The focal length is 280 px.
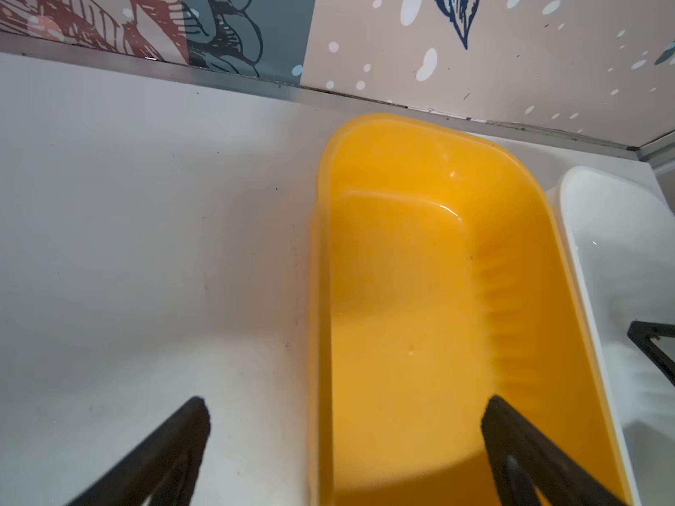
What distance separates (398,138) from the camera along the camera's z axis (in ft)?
0.586

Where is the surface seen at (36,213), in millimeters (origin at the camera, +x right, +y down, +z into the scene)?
(-153, -19, 148)

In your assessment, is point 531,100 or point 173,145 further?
point 531,100

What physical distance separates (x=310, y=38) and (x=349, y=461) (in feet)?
0.901

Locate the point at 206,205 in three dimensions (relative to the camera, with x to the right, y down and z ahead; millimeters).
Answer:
(-80, -28, 176)

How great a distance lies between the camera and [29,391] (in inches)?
5.09

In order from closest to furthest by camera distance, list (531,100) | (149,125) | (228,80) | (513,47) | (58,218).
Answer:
(58,218) < (149,125) < (228,80) < (513,47) < (531,100)

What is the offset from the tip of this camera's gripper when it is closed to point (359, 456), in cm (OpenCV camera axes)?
(1.1, 5.7, 6.5)

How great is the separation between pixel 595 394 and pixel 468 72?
0.876 feet

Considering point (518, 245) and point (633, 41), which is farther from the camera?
point (633, 41)

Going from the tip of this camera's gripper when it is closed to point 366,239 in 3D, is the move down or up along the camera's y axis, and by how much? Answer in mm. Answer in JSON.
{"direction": "up", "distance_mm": 58}

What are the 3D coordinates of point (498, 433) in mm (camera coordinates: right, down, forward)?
(49, 51, 86)

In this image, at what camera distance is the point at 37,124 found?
0.527ft

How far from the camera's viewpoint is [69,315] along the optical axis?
0.141 m

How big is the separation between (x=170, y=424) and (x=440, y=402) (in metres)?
0.162

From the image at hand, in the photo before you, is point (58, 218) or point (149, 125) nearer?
point (58, 218)

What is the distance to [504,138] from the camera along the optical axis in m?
0.307

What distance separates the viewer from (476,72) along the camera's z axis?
0.274 m

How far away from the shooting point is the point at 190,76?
0.720 feet

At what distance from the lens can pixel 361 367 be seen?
17.5 cm

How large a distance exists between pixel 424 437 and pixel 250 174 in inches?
7.58

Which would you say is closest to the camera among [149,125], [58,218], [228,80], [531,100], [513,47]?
[58,218]

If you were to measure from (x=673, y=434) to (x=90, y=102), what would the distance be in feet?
1.750

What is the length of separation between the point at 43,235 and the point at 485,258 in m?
0.277

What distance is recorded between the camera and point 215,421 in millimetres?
145

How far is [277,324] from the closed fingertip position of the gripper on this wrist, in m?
0.082

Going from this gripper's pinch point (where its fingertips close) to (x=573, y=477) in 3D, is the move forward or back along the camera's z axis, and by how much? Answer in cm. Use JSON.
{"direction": "back", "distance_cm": 3.4}
